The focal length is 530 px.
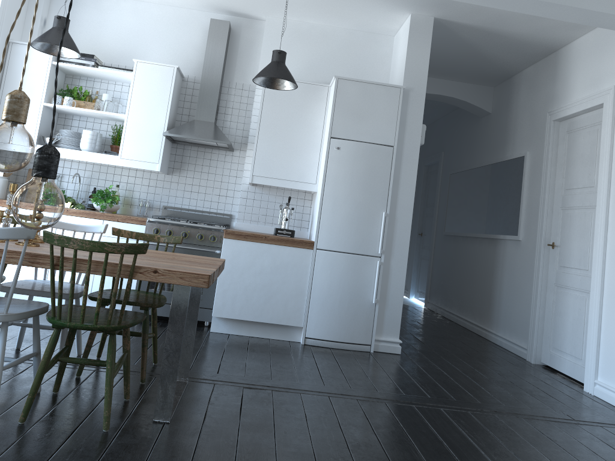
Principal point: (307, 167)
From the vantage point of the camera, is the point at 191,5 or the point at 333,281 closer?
the point at 333,281

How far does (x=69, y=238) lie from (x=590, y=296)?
406 centimetres

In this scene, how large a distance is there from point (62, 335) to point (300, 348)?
1.98 m

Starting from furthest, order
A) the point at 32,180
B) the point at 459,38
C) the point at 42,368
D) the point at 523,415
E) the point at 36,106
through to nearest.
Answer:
the point at 459,38
the point at 36,106
the point at 523,415
the point at 42,368
the point at 32,180

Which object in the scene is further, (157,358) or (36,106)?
(36,106)

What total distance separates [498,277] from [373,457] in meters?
4.04

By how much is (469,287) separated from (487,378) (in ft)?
8.76

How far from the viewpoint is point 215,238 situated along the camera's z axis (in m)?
4.70

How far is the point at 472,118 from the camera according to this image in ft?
24.5

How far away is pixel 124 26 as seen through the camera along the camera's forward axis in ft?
18.1

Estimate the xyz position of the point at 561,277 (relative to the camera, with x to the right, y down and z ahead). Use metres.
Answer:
(2.33, 1.01, 4.86)

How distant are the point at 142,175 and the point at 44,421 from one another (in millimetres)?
3262

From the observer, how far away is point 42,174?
2.66ft

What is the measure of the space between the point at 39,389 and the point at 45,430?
457mm

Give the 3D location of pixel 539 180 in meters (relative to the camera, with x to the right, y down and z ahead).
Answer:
(2.36, 0.14, 5.38)

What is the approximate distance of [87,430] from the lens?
2.29 m

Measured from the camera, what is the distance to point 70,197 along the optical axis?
496 cm

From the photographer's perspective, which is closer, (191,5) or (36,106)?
(36,106)

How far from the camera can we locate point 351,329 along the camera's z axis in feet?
14.9

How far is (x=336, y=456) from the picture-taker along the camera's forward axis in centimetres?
236

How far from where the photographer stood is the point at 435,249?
824 cm

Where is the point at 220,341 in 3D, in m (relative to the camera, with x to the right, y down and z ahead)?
(-0.70, 1.39, 4.24)

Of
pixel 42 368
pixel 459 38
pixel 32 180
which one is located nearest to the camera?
pixel 32 180
